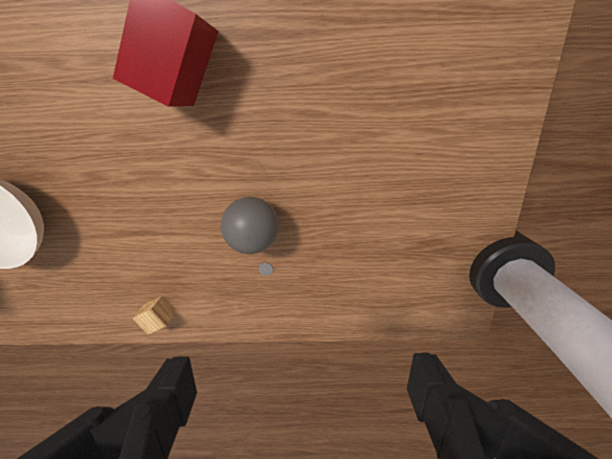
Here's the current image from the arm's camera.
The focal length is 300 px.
the coin seen at x=265, y=269 depth beyond the block seen at x=164, y=52 (m) = 0.142
pixel x=584, y=29 depth beyond pixel x=16, y=22 (m) = 0.568
pixel x=562, y=417 depth beyond the ball seen at x=250, y=225 (m) = 1.188
pixel x=559, y=170 depth beyond pixel x=312, y=285 (m) = 0.618
range to pixel x=46, y=360 (m) = 1.403
